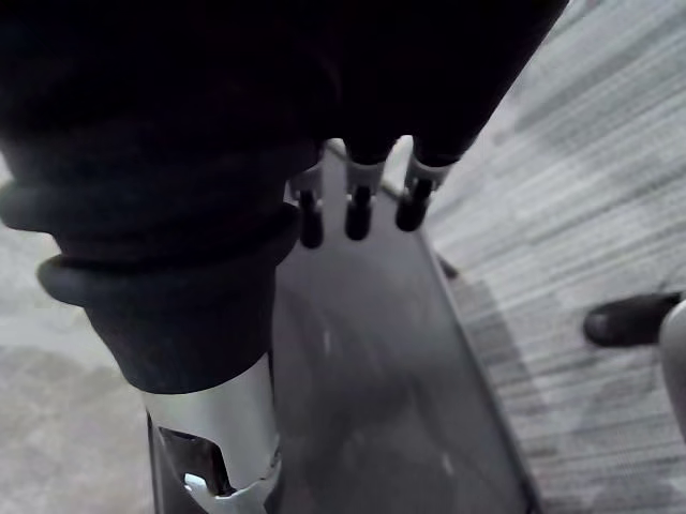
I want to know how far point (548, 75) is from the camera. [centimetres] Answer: about 58.1 cm
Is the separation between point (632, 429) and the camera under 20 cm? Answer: no
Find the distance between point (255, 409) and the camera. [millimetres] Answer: about 77 mm
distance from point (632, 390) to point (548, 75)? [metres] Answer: about 0.534 m
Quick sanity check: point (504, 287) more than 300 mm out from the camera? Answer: yes
